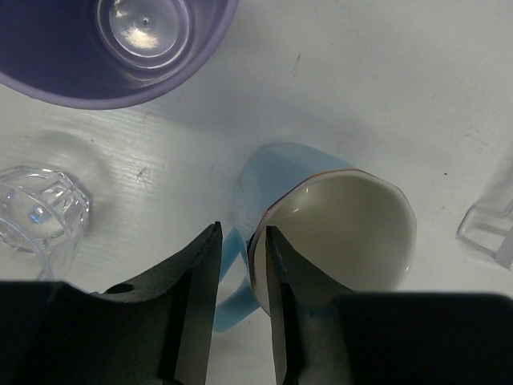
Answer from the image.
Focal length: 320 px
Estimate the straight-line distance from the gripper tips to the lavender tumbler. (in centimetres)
13.7 centimeters.
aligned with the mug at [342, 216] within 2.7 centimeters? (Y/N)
N.
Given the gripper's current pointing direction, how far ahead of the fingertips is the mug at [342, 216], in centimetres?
Roughly 2.5 centimeters ahead of the tips.
